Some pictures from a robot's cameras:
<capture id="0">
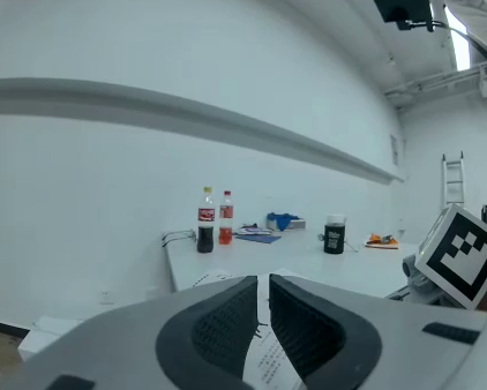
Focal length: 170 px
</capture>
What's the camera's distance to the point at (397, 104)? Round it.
approx. 2.6 meters
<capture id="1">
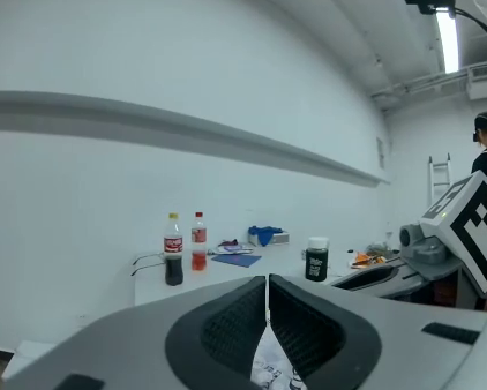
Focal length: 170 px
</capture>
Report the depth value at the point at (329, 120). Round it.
approx. 1.7 meters
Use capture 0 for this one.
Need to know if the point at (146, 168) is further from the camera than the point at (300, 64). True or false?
false
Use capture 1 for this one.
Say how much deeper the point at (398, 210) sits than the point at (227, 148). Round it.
approx. 1.6 meters
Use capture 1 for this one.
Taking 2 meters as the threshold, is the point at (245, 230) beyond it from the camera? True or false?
false
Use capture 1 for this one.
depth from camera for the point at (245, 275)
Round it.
approx. 0.7 meters
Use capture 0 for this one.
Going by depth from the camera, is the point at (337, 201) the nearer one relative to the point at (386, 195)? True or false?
true
